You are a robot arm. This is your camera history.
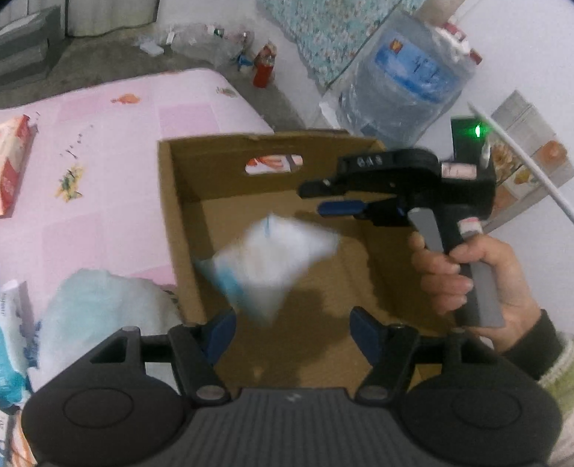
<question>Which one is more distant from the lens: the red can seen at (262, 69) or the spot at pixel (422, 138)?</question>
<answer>Looks like the red can seen at (262, 69).</answer>
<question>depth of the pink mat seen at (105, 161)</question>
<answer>About 33.3 cm from the camera.</answer>
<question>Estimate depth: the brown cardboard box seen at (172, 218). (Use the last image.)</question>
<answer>I'd estimate 20.5 cm.</answer>
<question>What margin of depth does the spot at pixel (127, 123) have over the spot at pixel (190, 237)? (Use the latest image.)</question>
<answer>The spot at pixel (127, 123) sits 5.7 cm further back.</answer>
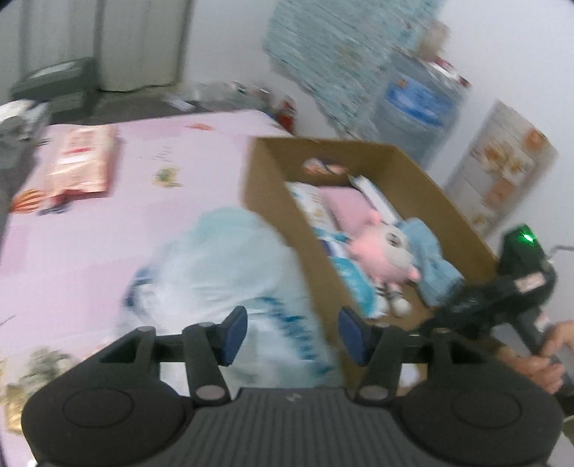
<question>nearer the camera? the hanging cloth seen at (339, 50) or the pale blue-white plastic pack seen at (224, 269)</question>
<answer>The closer one is the pale blue-white plastic pack.</answer>
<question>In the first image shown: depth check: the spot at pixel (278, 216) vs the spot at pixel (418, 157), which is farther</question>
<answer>The spot at pixel (278, 216) is the more distant one.</answer>
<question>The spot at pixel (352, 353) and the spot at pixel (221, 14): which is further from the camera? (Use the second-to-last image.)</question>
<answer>The spot at pixel (221, 14).</answer>
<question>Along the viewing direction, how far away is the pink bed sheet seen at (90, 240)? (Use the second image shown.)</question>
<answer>32.1 cm from the camera.</answer>
